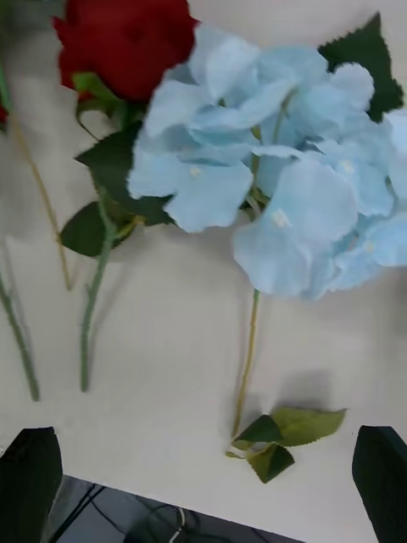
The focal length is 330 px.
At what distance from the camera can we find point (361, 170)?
14.4cm

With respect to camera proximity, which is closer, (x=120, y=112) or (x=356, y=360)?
(x=120, y=112)

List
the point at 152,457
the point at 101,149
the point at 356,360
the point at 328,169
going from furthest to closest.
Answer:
the point at 152,457 > the point at 356,360 > the point at 101,149 > the point at 328,169

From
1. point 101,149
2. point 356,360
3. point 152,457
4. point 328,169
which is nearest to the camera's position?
point 328,169

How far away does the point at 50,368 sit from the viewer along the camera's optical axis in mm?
319

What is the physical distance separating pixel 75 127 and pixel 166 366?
205 millimetres

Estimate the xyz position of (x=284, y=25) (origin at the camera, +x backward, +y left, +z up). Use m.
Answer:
(-0.206, -0.053, 0.154)

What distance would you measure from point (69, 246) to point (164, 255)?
0.082 metres

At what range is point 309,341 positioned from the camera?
25.4 centimetres

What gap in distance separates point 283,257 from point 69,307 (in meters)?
0.212

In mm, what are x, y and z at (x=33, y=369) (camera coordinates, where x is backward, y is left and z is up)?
(-324, 162, -95)

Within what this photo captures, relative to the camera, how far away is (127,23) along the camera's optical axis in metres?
0.166

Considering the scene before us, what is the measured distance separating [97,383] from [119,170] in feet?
0.686

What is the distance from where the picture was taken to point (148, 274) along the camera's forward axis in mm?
270

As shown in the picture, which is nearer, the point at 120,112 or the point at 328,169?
the point at 328,169

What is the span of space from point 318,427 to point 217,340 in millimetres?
103

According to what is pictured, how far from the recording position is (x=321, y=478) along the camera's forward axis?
28.3 cm

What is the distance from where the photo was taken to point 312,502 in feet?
0.955

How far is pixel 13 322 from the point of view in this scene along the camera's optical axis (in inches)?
12.07

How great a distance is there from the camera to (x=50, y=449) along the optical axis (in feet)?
0.321

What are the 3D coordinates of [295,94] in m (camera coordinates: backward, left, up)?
(-0.146, -0.043, 0.079)

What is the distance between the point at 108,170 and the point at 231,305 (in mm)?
134

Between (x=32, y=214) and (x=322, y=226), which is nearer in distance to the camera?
(x=322, y=226)
